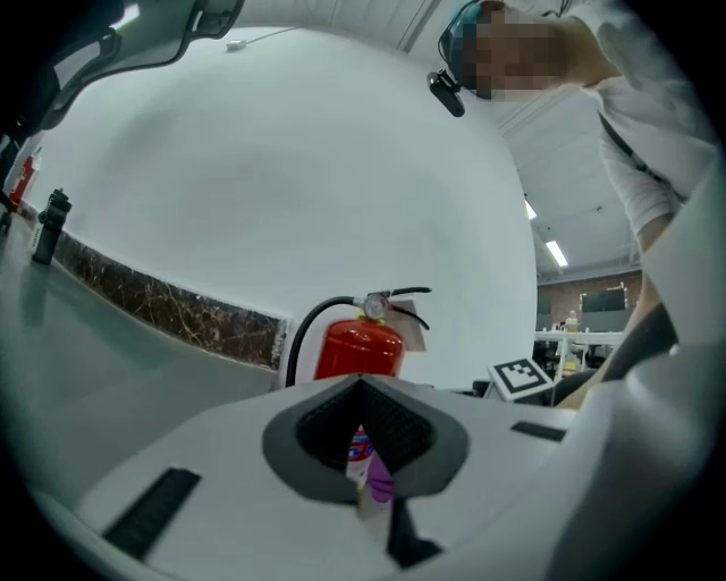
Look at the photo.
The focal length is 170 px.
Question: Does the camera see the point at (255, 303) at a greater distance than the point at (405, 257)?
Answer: No.

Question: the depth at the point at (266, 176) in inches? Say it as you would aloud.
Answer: Twelve inches.

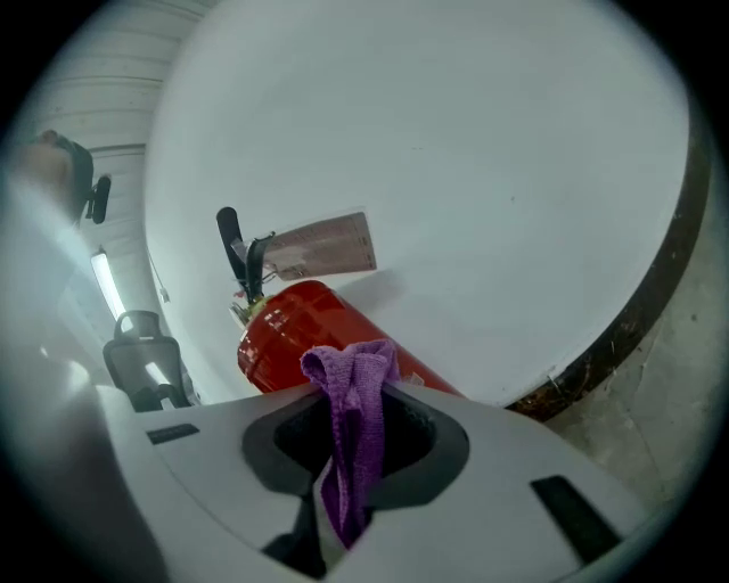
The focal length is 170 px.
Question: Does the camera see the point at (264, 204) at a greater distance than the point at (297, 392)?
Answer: Yes.

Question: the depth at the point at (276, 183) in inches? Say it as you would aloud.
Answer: Eight inches.

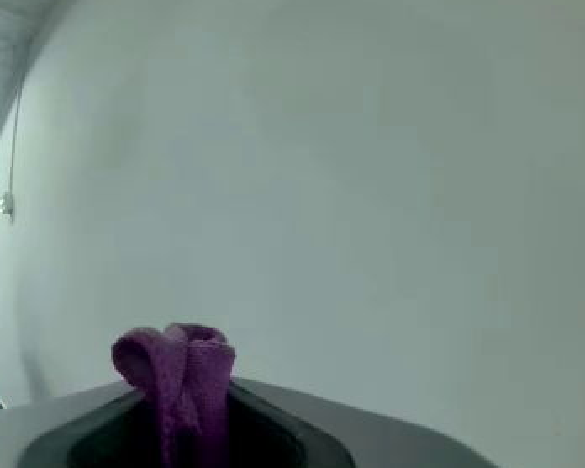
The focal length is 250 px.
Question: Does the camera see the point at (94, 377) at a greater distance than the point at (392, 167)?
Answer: Yes.

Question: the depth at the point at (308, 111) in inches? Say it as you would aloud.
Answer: Twelve inches.

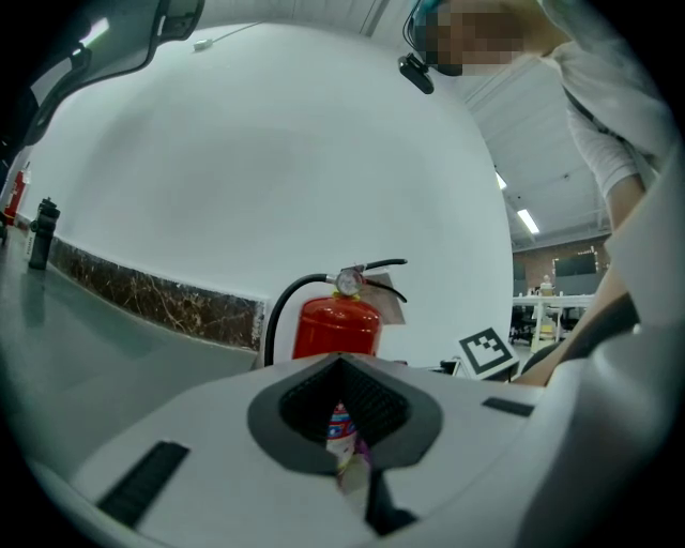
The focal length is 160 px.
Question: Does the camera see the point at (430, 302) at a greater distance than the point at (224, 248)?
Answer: Yes.

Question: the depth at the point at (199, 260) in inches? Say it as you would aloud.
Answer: Ten inches.

